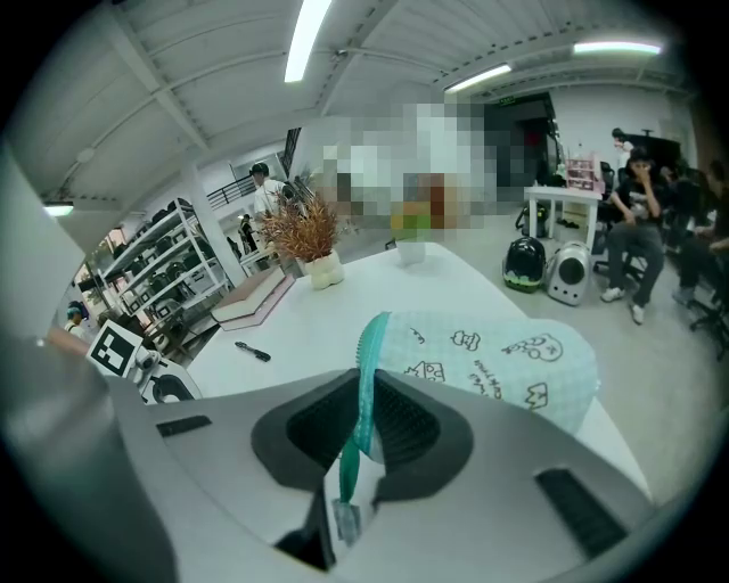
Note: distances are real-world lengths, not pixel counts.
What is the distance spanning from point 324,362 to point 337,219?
30.9cm

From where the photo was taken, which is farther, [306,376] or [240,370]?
[240,370]

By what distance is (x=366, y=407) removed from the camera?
0.097m

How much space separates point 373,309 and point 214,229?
123.36 inches

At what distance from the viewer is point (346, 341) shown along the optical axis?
0.836 ft

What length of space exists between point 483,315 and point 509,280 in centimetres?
137.8

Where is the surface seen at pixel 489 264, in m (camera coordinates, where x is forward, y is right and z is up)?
(1.584, 1.283, 0.235)

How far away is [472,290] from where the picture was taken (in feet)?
0.865

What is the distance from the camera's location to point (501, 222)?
8.022ft

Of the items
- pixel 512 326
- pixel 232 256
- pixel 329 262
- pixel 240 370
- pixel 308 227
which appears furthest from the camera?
pixel 232 256

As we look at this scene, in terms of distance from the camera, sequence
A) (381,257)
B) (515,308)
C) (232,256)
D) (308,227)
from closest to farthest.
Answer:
(515,308)
(308,227)
(381,257)
(232,256)

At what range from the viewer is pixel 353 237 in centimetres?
412.2

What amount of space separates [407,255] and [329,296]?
20.8cm

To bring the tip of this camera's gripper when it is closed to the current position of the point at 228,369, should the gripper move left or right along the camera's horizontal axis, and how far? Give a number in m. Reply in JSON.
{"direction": "left", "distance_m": 0.265}

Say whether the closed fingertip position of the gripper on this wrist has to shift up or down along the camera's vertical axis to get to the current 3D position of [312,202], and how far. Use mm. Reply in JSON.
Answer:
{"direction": "up", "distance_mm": 241}

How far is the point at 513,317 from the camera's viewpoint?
18.8cm

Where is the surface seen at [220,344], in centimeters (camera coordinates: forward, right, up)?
(35.5, -38.1, -14.9)

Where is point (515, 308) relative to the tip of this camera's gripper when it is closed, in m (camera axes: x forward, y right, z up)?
(0.093, 0.217, 0.023)

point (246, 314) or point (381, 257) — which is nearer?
point (246, 314)

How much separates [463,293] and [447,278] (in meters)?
0.059

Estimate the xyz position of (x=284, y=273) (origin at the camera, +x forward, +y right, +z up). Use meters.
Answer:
(0.558, -0.286, 0.046)

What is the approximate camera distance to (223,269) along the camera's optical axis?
7.569 ft

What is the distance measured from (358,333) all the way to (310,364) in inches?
3.40

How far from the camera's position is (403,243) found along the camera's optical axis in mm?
384

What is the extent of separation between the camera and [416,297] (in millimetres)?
298

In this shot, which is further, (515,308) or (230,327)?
(230,327)

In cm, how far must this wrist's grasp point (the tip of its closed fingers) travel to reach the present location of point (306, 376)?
15.0
